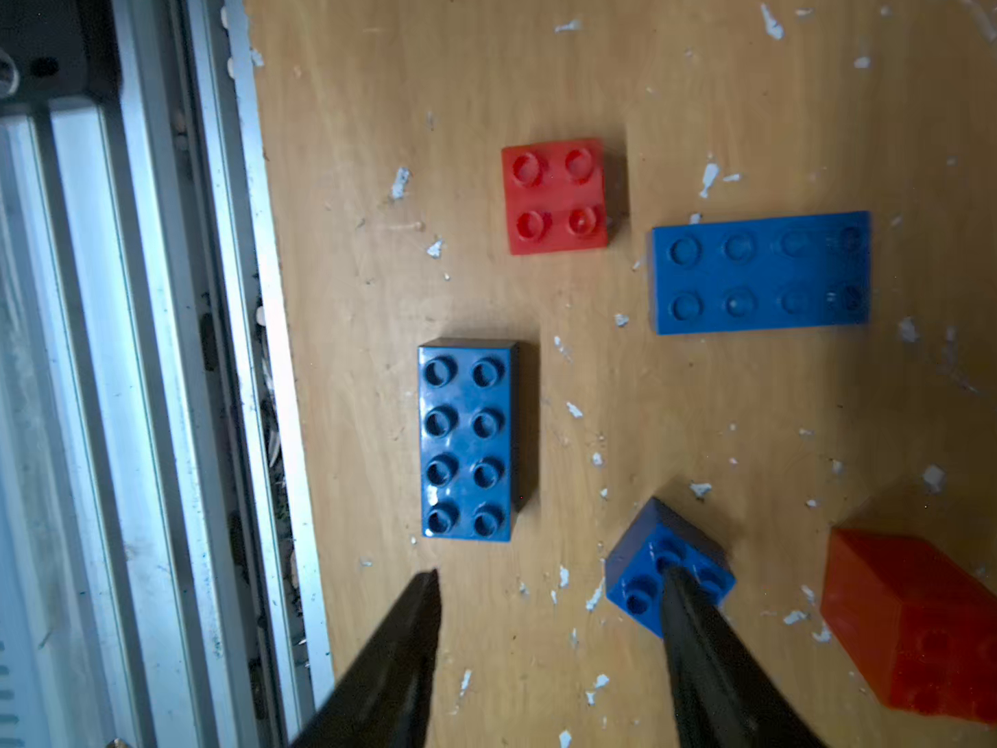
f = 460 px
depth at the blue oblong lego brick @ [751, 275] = 14 centimeters
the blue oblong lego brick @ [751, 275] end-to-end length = 6 centimeters
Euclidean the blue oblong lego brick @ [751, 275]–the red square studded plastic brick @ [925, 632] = 11 centimeters
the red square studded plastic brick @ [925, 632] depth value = 13 centimeters
